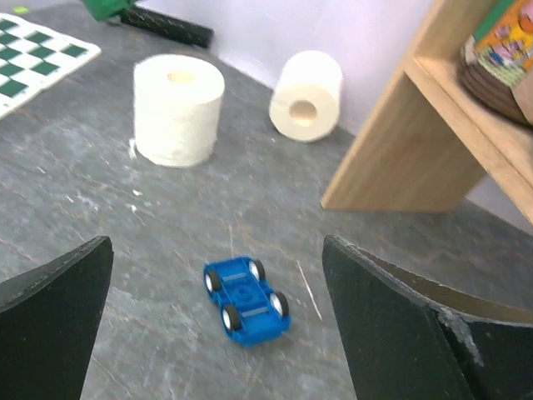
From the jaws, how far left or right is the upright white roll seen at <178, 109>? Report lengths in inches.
left: 1.9 inches
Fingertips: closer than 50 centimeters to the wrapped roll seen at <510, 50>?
yes
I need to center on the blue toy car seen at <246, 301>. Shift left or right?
right
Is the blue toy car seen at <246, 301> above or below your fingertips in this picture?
below
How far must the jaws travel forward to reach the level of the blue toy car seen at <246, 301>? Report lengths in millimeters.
61 millimeters
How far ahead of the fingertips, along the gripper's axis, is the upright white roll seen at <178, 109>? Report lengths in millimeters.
264 millimeters
